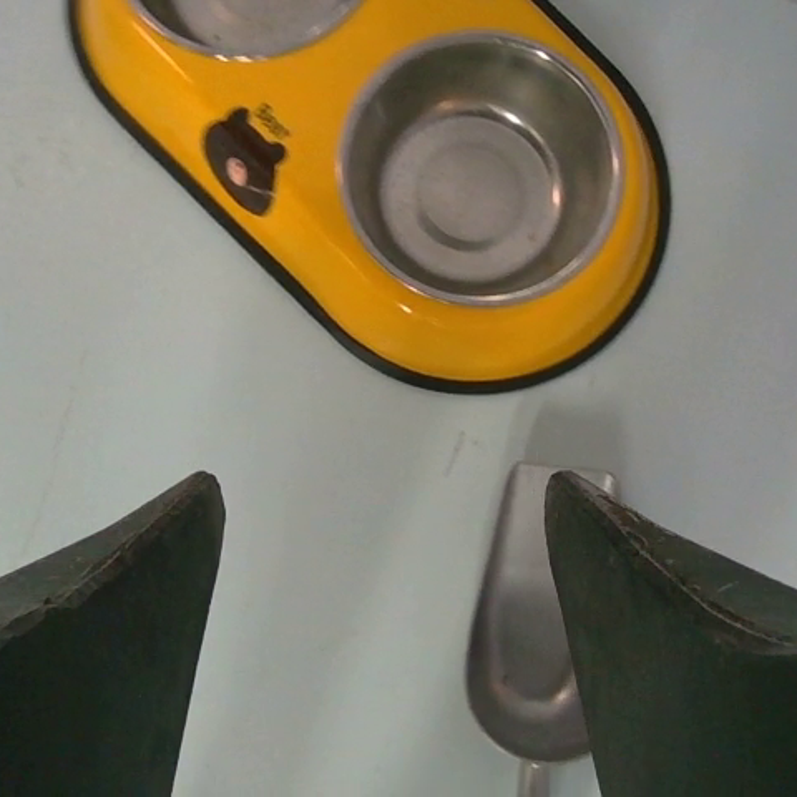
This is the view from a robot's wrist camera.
lateral correction for the scoop at pixel <527, 650>:
right
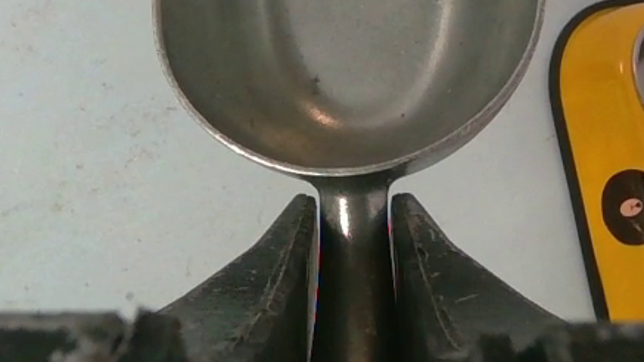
lateral correction for the yellow feeder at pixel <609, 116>:
right
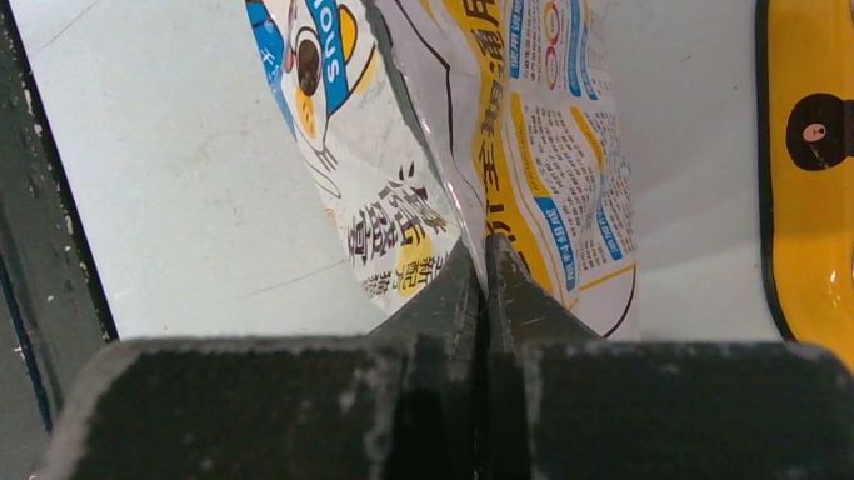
lateral correction for the yellow feeder at pixel <814, 43>:
right
